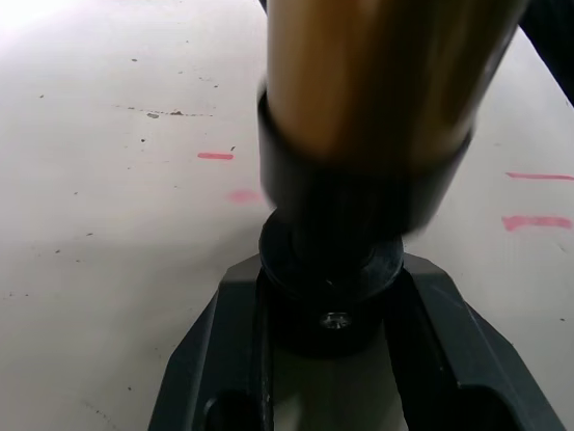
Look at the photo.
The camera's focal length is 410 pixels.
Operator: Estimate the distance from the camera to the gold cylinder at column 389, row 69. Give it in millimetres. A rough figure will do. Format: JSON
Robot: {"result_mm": 51}
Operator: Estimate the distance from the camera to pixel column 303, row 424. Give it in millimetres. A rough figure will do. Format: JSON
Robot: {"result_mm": 81}
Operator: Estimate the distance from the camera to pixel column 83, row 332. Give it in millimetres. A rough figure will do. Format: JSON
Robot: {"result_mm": 88}
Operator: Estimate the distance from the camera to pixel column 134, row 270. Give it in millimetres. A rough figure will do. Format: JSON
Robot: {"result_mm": 98}
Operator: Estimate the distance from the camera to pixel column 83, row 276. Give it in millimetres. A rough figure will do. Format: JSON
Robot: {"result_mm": 97}
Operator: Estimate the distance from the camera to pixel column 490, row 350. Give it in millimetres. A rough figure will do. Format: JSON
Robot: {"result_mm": 62}
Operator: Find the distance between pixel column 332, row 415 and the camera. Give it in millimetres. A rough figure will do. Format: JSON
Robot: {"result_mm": 82}
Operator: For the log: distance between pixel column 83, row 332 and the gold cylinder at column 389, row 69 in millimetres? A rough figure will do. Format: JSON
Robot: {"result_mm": 81}
